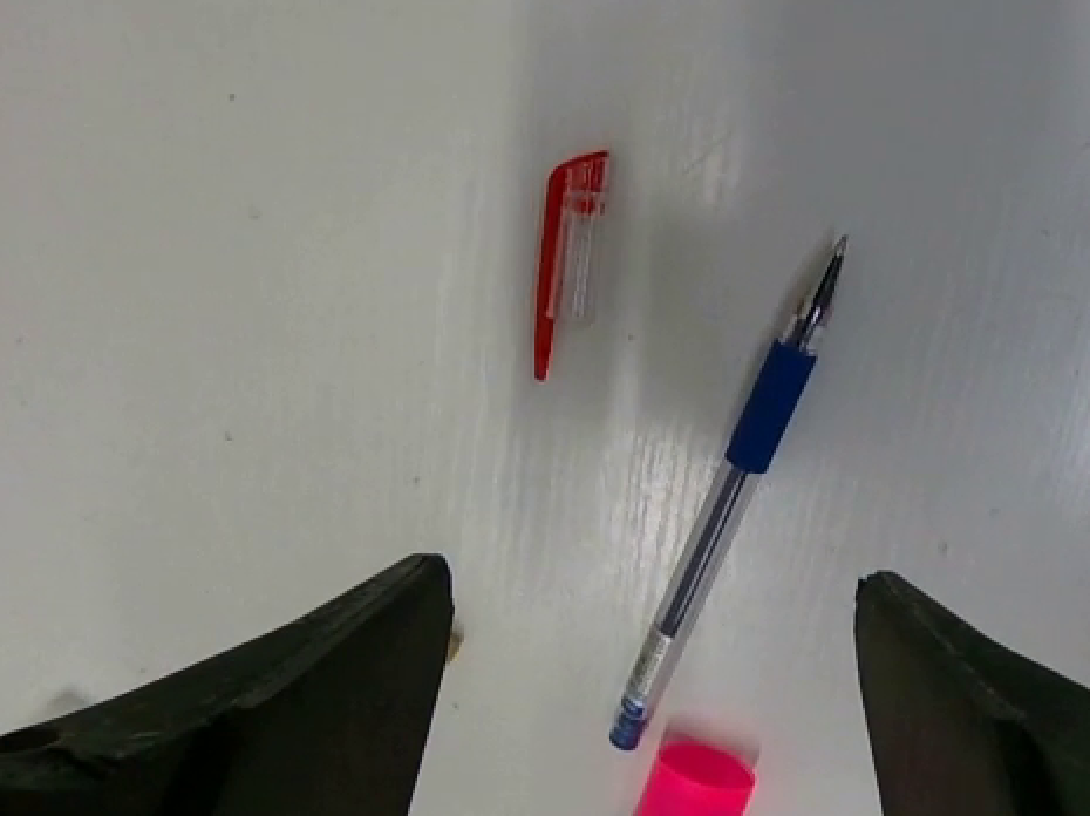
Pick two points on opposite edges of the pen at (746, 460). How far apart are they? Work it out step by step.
Actual span ~ 13.7 cm
Endpoints: (621, 746), (844, 237)
Apparent span = sqrt((844 - 621)**2 + (746 - 237)**2) = 556 px
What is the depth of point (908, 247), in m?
0.20
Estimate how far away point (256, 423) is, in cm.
22.4
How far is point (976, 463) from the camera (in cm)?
21.0
